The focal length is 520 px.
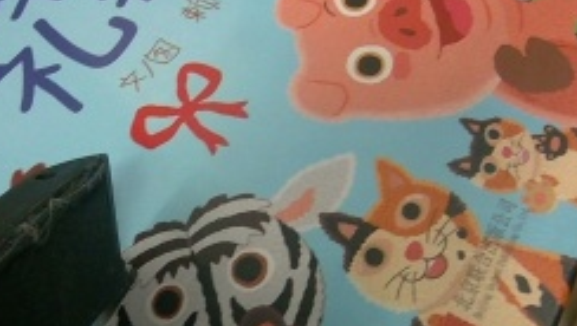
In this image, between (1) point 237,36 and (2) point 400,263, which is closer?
(2) point 400,263

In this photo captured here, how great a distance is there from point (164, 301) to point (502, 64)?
9.7 cm

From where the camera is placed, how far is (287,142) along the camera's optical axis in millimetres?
123

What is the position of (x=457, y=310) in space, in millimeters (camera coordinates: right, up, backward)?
(34, -30, -103)

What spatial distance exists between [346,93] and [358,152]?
0.66 inches

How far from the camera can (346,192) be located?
0.12 meters

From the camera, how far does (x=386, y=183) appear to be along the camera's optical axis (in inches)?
4.55

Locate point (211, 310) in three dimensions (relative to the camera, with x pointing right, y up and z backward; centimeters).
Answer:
(-1.4, -2.7, -9.5)

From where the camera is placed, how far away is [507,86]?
125mm

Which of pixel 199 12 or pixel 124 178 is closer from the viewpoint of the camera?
pixel 124 178

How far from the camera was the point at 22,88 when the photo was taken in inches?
5.39

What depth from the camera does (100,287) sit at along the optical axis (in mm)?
87

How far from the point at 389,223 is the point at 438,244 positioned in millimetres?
13

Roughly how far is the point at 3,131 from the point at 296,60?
2.85 inches

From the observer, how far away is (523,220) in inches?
3.95

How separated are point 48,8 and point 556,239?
0.15 metres

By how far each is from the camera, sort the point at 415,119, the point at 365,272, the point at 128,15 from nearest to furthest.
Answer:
the point at 365,272 < the point at 415,119 < the point at 128,15

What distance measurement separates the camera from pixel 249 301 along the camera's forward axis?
9.5 cm

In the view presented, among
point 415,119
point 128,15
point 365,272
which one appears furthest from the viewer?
point 128,15

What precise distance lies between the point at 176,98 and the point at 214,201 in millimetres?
28

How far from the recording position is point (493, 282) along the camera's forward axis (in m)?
0.10

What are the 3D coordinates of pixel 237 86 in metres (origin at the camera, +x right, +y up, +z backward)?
(-0.013, 0.019, -0.131)

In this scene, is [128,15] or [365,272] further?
[128,15]
